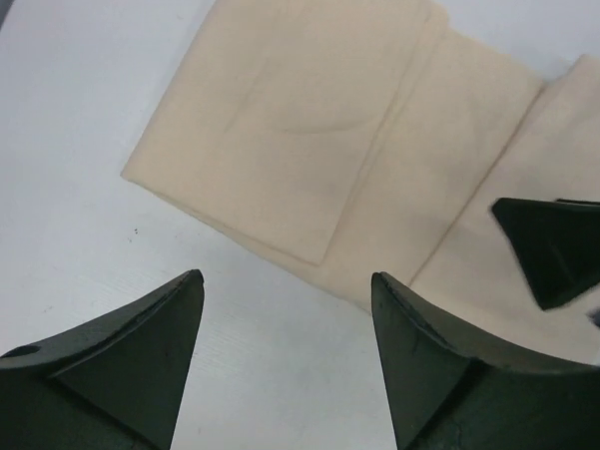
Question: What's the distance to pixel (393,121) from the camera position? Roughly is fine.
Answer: Approximately 43 centimeters

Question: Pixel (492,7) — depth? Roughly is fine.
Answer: Approximately 46 centimeters

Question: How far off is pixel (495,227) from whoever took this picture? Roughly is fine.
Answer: Approximately 42 centimeters

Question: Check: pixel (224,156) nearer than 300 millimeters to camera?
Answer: No

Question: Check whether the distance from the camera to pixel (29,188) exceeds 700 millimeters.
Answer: No

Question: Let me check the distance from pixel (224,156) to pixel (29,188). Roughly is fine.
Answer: Approximately 19 centimeters

